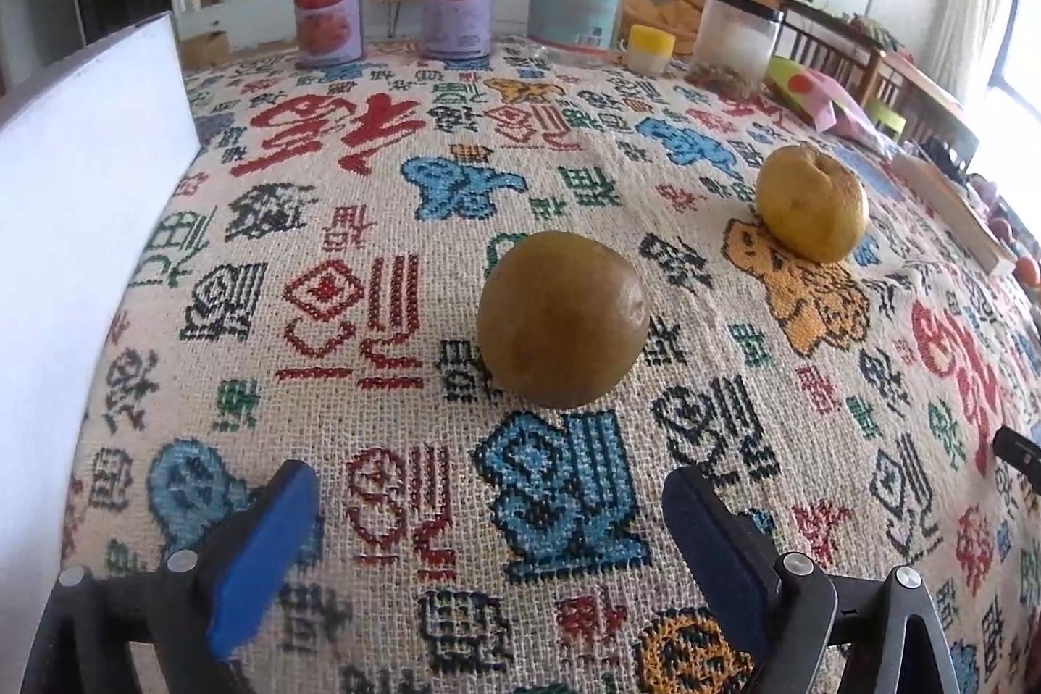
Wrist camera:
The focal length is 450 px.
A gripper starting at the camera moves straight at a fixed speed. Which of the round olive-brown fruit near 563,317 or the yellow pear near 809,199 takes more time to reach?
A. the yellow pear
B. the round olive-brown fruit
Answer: A. the yellow pear
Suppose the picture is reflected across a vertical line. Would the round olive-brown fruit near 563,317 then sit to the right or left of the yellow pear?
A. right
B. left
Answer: A. right
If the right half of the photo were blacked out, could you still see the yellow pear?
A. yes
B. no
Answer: B. no
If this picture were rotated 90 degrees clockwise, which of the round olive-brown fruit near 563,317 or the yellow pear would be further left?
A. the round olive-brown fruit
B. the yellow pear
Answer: A. the round olive-brown fruit
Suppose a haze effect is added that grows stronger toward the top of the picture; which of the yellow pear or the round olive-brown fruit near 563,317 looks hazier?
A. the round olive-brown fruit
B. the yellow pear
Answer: B. the yellow pear
